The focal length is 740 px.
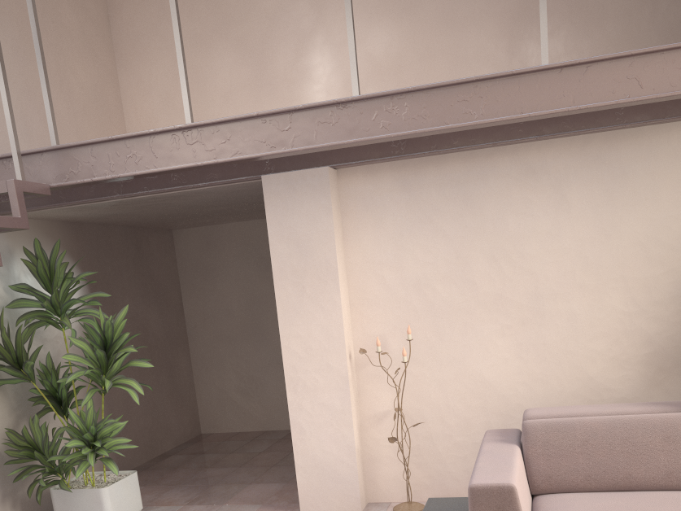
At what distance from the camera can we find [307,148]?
12.5ft

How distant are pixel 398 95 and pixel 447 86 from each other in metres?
0.23

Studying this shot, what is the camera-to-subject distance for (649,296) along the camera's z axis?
4.08 meters

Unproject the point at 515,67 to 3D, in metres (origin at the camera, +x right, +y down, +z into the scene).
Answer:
(1.32, -1.37, 6.07)

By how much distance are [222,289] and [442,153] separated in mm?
3546

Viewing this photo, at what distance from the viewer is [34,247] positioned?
15.9 ft

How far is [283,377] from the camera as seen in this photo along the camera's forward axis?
717cm

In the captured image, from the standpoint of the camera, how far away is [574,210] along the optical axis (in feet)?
13.8

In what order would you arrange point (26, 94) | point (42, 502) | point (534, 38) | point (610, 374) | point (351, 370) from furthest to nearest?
point (534, 38) > point (26, 94) > point (42, 502) > point (351, 370) > point (610, 374)

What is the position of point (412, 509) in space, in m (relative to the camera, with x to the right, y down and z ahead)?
(0.43, 1.48, 4.18)

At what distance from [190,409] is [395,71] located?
142 inches

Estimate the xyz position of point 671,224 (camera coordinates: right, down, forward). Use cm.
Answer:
(176, -16, 407)

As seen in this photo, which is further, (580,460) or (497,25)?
(497,25)

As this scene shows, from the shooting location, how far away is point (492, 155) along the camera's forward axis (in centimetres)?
431

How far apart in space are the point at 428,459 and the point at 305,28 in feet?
12.2

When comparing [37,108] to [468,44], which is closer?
[37,108]

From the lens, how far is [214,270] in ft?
24.1

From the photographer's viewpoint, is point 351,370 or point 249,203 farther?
point 249,203

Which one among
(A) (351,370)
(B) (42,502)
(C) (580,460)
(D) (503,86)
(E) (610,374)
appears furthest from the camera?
(B) (42,502)

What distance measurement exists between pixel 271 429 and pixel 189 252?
6.18 feet

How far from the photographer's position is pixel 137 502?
187 inches

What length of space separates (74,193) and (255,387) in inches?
116

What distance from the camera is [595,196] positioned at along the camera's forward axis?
164 inches
